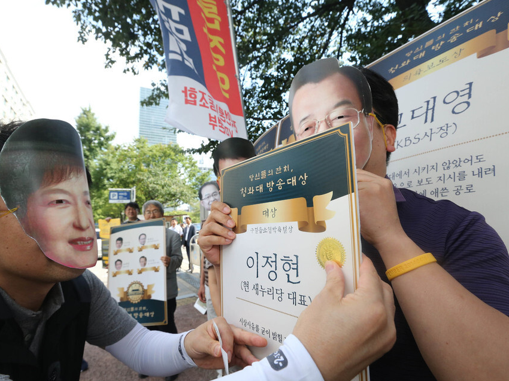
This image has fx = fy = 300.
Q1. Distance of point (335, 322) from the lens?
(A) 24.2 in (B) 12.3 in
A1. (B)

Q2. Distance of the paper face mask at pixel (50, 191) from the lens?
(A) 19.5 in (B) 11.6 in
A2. (A)

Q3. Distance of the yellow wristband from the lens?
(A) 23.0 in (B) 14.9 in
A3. (B)

